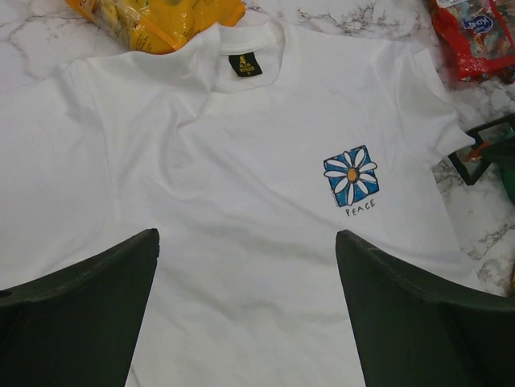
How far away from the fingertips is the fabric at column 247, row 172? 0.237 m.
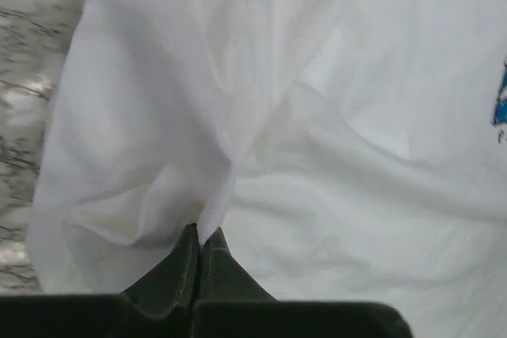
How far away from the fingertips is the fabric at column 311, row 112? 0.097 m.
